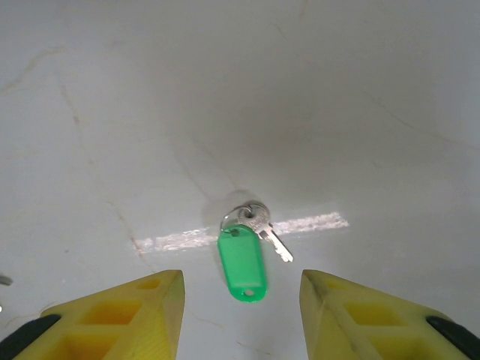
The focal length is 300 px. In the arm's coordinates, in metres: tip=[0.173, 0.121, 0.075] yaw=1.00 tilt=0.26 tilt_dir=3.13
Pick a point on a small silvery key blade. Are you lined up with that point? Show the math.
Small silvery key blade: at (257, 219)
Where the gripper would land: (259, 216)
Error right in the image ~ -0.001 m
Error up in the image ~ -0.002 m
Image right, in the arm's axes = (cos(yaw), sin(yaw)) = (cos(1.00), sin(1.00)) = (0.540, 0.841)
Image up, in the arm's axes = (-sin(yaw), cos(yaw)) = (-0.841, 0.540)
Move = error right * image right + error up * image up = -0.001 * (0.540, 0.841) + (-0.002) * (-0.841, 0.540) = (0.001, -0.002) m
New position = tip + move = (0.173, 0.121) + (0.001, -0.002) = (0.174, 0.119) m
Distance to move = sqrt(0.001**2 + (-0.002)**2) = 0.002 m
Lined up (within 0.02 m)? 0.002 < 0.02, so yes
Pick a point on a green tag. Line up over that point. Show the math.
Green tag: at (238, 243)
Where the gripper would land: (259, 216)
Error right in the image ~ -0.010 m
Error up in the image ~ -0.015 m
Image right, in the arm's axes = (cos(yaw), sin(yaw)) = (cos(1.00), sin(1.00)) = (0.540, 0.841)
Image up, in the arm's axes = (-sin(yaw), cos(yaw)) = (-0.841, 0.540)
Move = error right * image right + error up * image up = -0.010 * (0.540, 0.841) + (-0.015) * (-0.841, 0.540) = (0.007, -0.017) m
New position = tip + move = (0.173, 0.121) + (0.007, -0.017) = (0.180, 0.104) m
Distance to move = sqrt(0.007**2 + (-0.017)**2) = 0.018 m
Lined up before moving (within 0.02 m)? 0.018 < 0.02, so yes
